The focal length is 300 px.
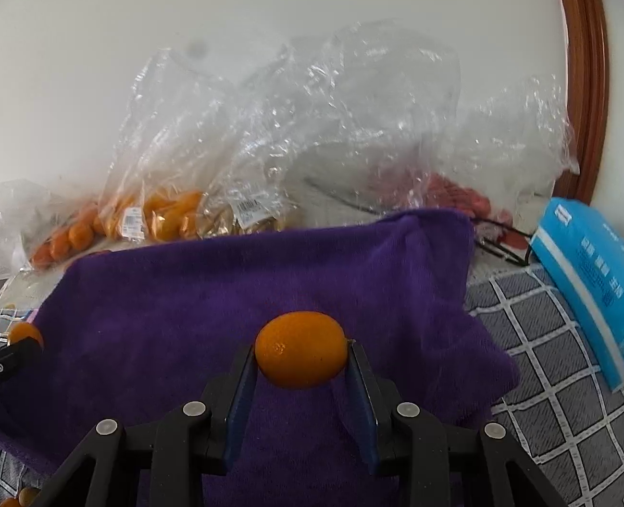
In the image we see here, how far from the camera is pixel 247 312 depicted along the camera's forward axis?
0.209m

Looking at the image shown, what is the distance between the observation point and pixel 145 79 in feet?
0.774

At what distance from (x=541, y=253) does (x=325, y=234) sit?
195 millimetres

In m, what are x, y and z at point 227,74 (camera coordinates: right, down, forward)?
(-0.102, -0.226, 0.309)

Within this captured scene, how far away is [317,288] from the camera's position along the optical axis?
219mm

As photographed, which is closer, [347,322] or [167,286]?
[347,322]

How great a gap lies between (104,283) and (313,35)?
1.168 ft

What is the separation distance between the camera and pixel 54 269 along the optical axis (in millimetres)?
299

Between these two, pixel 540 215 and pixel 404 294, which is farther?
pixel 540 215

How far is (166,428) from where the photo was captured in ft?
0.192

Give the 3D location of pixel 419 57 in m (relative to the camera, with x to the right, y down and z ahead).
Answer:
(0.071, -0.130, 0.154)

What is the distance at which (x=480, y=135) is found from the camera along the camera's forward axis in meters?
0.286

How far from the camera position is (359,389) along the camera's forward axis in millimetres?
84

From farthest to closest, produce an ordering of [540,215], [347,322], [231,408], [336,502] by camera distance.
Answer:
[540,215]
[347,322]
[336,502]
[231,408]

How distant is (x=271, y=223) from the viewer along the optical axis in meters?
0.270

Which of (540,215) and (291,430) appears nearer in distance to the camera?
(291,430)

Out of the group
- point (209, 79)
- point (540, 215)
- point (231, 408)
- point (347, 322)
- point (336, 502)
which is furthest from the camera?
point (540, 215)

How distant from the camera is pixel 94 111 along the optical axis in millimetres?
315

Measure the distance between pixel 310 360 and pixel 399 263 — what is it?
0.420 feet

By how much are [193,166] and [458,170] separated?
0.970ft

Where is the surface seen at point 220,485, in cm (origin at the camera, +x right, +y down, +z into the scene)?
(-4.6, 11.7, 11.1)

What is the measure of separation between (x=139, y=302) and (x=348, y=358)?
8.06 inches

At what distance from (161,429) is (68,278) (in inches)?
10.25
